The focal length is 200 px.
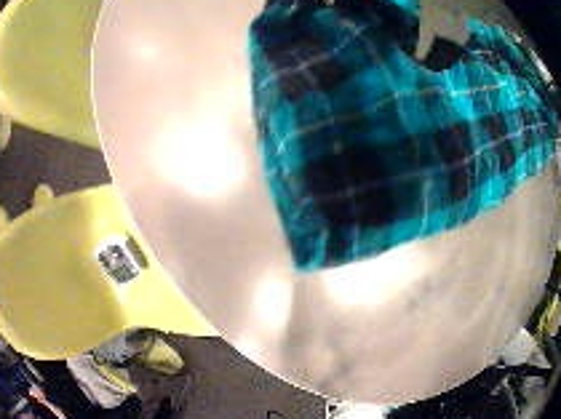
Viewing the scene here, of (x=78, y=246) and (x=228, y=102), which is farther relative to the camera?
(x=78, y=246)

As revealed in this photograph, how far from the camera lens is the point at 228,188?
5.09 inches

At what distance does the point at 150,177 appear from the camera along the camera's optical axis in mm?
126

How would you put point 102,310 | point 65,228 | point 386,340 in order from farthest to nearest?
point 102,310 → point 65,228 → point 386,340

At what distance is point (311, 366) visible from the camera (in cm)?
16.0

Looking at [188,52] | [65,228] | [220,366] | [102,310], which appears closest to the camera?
[188,52]

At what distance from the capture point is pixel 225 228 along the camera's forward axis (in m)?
0.13

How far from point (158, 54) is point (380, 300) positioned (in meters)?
0.26

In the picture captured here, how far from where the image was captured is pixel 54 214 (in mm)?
301

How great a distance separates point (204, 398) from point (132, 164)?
2013mm

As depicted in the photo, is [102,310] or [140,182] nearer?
[140,182]

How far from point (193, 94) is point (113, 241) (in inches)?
20.89

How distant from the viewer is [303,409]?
1.17 meters

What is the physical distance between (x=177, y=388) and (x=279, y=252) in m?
1.68

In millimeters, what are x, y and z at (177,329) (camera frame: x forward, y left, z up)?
(489, 302, -371)

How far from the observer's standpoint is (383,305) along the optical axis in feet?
0.49

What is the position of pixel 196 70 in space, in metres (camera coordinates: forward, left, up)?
(0.115, 0.052, 0.098)

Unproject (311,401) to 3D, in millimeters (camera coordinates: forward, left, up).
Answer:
(1167, -339, -1484)

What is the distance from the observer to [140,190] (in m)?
0.13

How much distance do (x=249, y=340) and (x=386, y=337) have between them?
0.13m

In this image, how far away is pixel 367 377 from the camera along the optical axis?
6.54 inches

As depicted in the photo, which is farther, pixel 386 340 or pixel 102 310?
pixel 102 310

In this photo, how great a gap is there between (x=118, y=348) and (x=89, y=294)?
576mm
